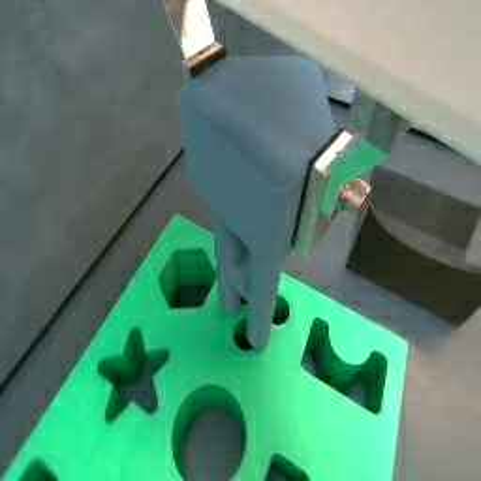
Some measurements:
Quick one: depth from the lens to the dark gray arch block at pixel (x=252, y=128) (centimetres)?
12.8 centimeters

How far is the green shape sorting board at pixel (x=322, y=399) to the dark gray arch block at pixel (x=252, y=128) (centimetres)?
16.6 centimeters

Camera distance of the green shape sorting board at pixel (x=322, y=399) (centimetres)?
22.0 centimeters

